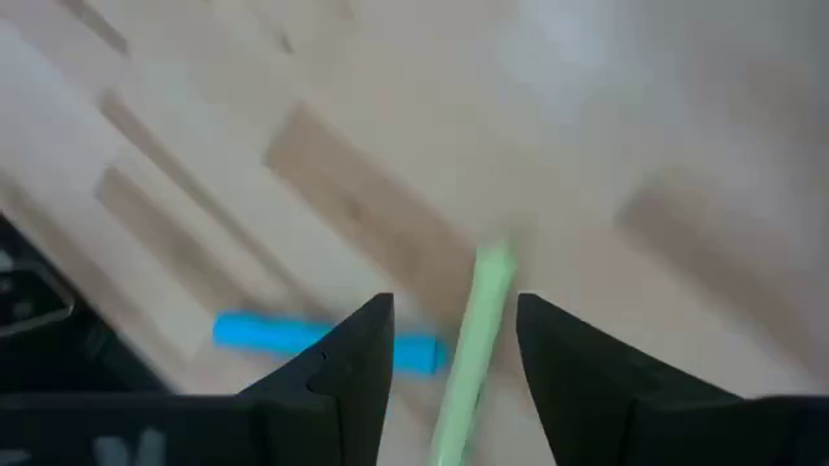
Question: Tap the green marker seen at x=494, y=263 on its left side, camera view. Does the green marker seen at x=494, y=263 end up farther or closer, relative to the blue marker seen at x=246, y=330?
(a) closer
(b) farther
Answer: (b)

Question: A pointer held at the green marker seen at x=494, y=263 should indicate the blue marker seen at x=246, y=330. Which way in the image does it aim horizontally, left or right?
(a) right
(b) left
Answer: (b)

